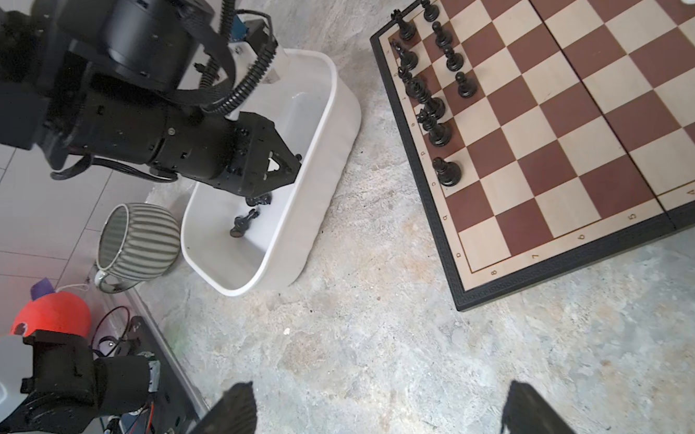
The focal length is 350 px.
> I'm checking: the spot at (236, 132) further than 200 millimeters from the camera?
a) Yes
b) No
a) Yes
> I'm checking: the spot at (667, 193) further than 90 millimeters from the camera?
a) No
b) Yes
b) Yes
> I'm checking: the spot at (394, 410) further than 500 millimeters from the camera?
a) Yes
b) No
b) No
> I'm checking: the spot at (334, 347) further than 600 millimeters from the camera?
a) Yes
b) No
b) No
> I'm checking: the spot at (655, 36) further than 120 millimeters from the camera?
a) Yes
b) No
a) Yes
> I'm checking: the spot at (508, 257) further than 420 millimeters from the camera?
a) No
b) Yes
a) No
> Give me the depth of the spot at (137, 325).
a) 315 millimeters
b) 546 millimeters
b) 546 millimeters
